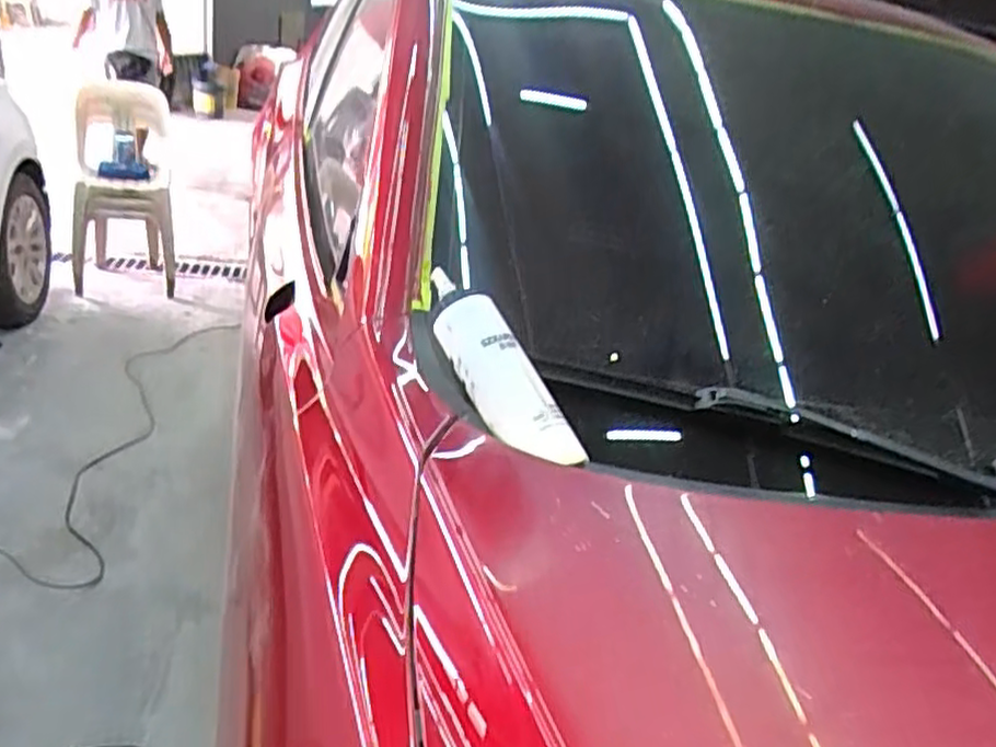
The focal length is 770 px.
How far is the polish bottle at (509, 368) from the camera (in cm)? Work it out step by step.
Edge pixels: (448, 295), (552, 463)
Actual size ≈ 15.8 cm
Size in pixels = √((552 − 448)² + (463 − 295)²) = 198 px
Depth = focal length × actual size / size in pixels = 770 × 15.8 / 198 = 61.4 cm
